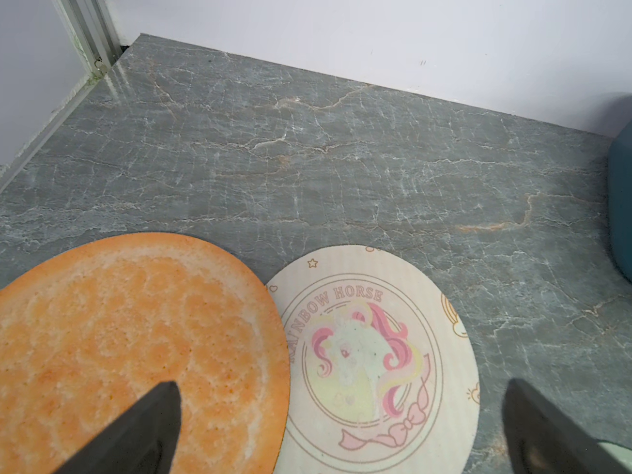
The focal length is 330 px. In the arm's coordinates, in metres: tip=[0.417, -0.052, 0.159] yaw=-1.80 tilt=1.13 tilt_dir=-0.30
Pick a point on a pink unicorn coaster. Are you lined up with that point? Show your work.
Pink unicorn coaster: pixel (385, 390)
Spot straight below the gripper: (295, 445)
Error right in the image ≈ 0.061 m
Error up in the image ≈ 0.031 m
Image right, in the arm's axes = (cos(yaw), sin(yaw)) = (cos(-1.80), sin(-1.80)) = (-0.227, -0.974)
Image up, in the arm's axes = (-sin(yaw), cos(yaw)) = (0.974, -0.227)
Move = error right × image right + error up × image up = 0.061 × (-0.227, -0.974) + 0.031 × (0.974, -0.227) = (0.016, -0.066) m
Target = tip + move = (0.417, -0.052) + (0.016, -0.066) = (0.433, -0.118) m
Distance to move = √(0.016² + (-0.066)²) = 0.068 m
Lined up (within 0.02 m)? 0.068 ≥ 0.02, so no
